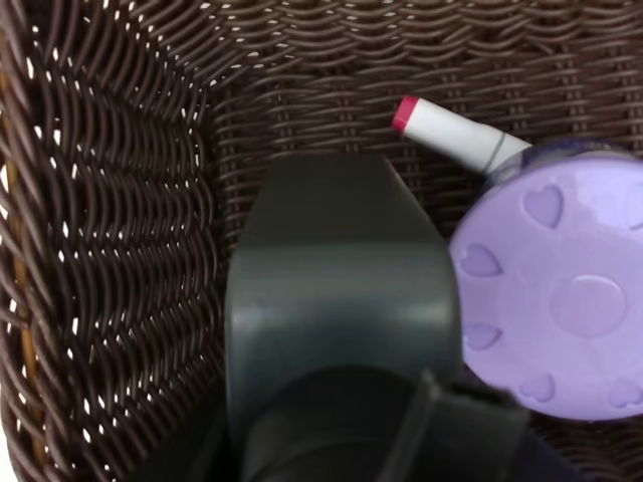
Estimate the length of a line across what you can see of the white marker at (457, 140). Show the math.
Physical size ≈ 1.5 cm
Edges: (450, 157), (467, 118)
Size in the image = √((467 - 450)² + (157 - 118)²) = 43 px
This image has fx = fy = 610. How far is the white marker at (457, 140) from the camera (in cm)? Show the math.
Depth = focal length × physical size / size in the image = 610 × 1.5 / 43 = 21.3 cm
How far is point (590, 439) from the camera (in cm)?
20.7
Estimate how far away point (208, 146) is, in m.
0.24
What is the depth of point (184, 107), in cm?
23.1
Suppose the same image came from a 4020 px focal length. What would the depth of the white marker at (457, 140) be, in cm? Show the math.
Depth = focal length × physical size / size in the image = 4020 × 1.5 / 43 = 140.2 cm
